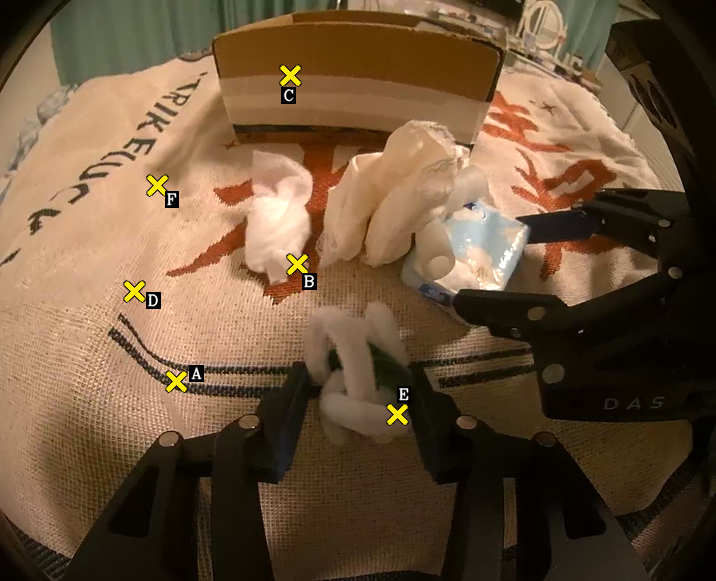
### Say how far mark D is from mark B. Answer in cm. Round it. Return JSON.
{"value_cm": 10}

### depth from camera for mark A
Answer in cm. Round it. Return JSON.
{"value_cm": 11}

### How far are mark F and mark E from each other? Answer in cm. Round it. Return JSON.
{"value_cm": 26}

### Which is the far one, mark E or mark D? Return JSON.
{"value": "mark D"}

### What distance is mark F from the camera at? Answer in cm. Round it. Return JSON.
{"value_cm": 19}

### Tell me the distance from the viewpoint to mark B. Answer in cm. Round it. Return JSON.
{"value_cm": 14}

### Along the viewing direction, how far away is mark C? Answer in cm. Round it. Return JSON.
{"value_cm": 14}

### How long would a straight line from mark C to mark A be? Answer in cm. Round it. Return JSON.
{"value_cm": 21}

